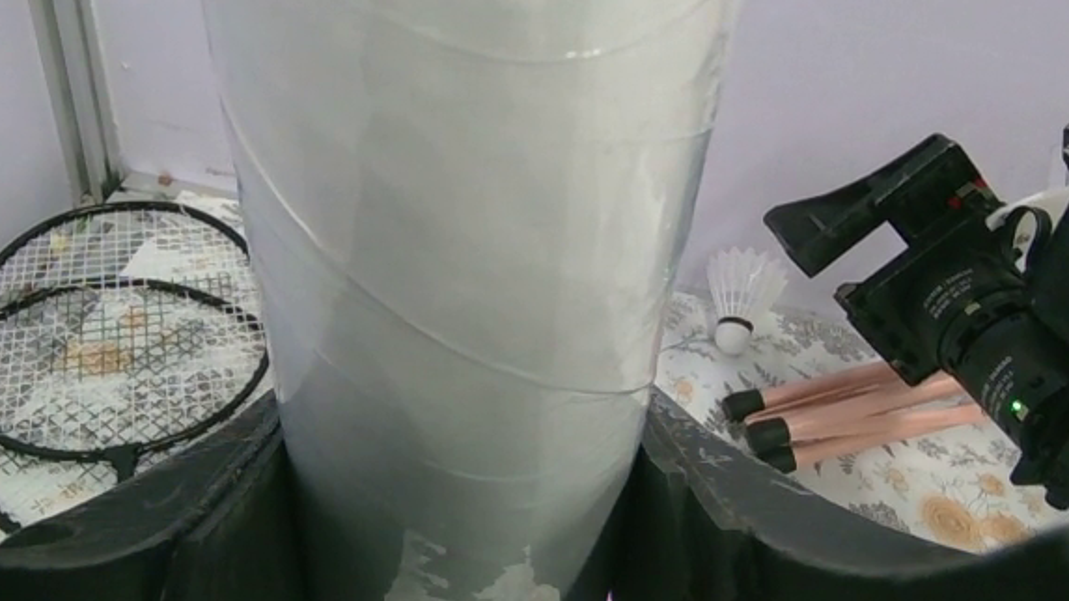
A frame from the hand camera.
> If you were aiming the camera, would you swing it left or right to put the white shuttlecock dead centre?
right
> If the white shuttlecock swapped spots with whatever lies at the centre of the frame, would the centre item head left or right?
right
